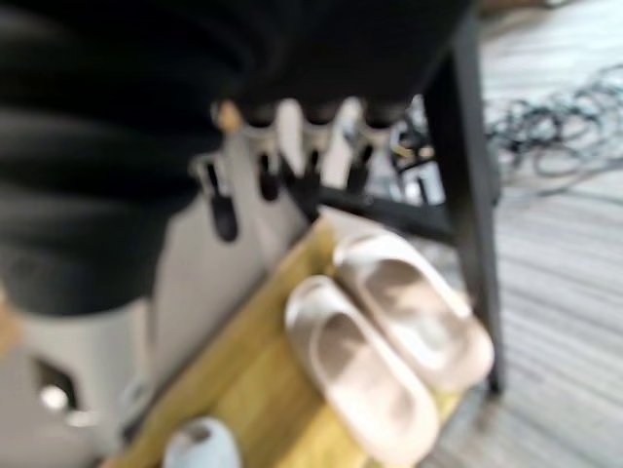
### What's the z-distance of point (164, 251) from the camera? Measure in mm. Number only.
63

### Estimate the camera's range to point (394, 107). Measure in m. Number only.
0.081

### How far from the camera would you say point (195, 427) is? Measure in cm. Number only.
41.1

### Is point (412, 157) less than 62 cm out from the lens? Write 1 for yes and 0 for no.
0

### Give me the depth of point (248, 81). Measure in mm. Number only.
61

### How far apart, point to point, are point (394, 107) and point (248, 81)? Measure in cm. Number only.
4.1

